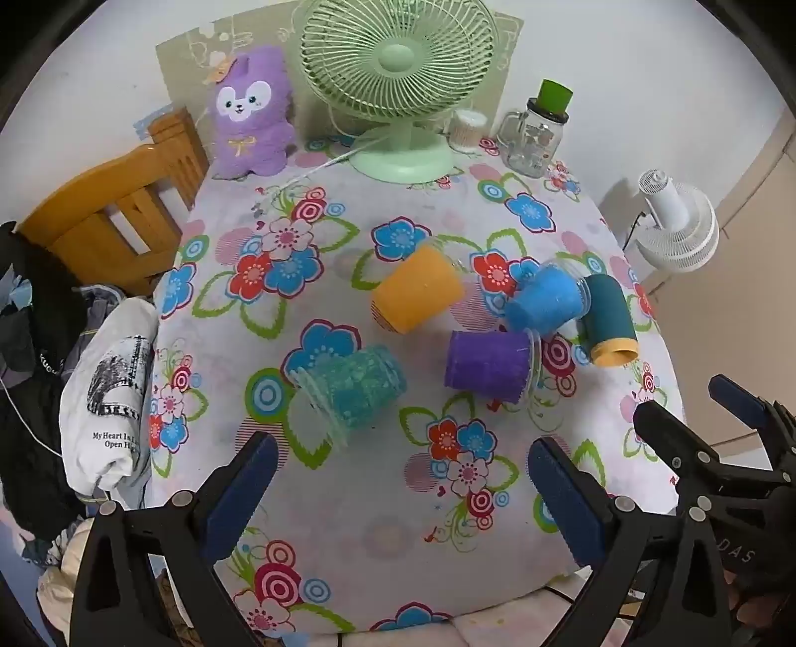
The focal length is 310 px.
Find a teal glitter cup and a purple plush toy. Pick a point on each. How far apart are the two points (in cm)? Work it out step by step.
Teal glitter cup: pixel (349, 389), depth ~ 23.3 cm
Purple plush toy: pixel (255, 133), depth ~ 33.9 cm
Difference in the image plane ~ 39.8 cm
Depth difference = 33.9 - 23.3 = 10.6 cm
Straight-line distance = sqrt(difference in the image plane**2 + depth difference**2) = sqrt(39.8**2 + 10.6**2) = 41.2 cm
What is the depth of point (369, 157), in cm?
41.2
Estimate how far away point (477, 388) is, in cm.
26.7
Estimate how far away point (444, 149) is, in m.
0.437
